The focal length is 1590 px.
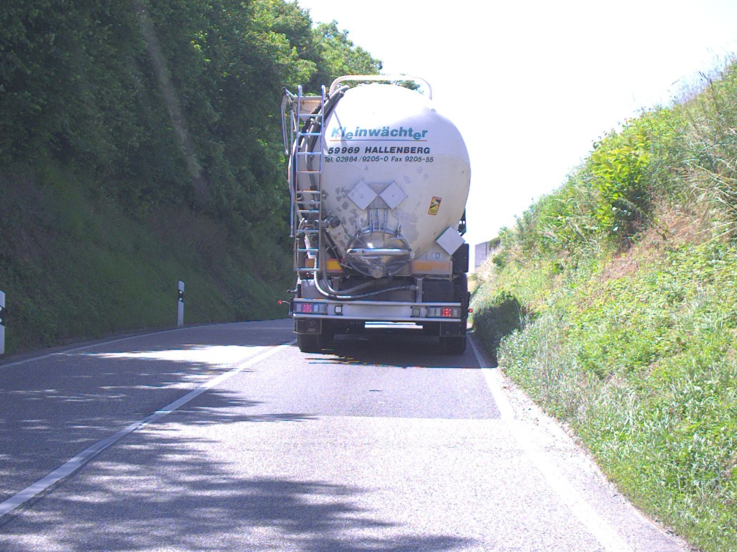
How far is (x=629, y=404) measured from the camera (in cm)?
1137

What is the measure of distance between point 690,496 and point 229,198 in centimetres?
4426

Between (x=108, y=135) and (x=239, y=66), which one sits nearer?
(x=108, y=135)

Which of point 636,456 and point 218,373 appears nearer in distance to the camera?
point 636,456

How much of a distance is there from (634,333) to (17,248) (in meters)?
16.8

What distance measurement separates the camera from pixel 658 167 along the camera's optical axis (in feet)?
63.0

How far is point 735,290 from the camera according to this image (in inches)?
493

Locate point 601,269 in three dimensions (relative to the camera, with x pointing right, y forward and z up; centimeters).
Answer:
(307, 2093, 8)

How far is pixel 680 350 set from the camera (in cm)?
1199

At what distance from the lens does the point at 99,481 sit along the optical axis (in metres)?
10.1

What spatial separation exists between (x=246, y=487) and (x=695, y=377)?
313 centimetres

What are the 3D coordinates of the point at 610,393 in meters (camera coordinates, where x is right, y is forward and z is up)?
(1.87, 12.24, -0.90)

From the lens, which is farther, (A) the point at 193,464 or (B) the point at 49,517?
(A) the point at 193,464

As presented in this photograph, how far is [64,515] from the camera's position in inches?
346

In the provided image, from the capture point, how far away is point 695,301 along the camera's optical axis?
536 inches

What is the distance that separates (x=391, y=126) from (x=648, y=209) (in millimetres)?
3713

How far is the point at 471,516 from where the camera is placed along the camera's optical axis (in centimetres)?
888

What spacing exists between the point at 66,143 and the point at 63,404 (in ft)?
80.5

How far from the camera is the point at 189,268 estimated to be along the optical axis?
4485 cm

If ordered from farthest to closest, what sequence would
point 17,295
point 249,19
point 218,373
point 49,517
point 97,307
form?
1. point 249,19
2. point 97,307
3. point 17,295
4. point 218,373
5. point 49,517

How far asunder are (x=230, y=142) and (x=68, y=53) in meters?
18.9

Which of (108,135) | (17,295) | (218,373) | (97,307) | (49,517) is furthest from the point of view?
(108,135)

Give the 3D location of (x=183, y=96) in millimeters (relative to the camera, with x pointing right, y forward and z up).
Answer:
(-5113, 44031, 4932)
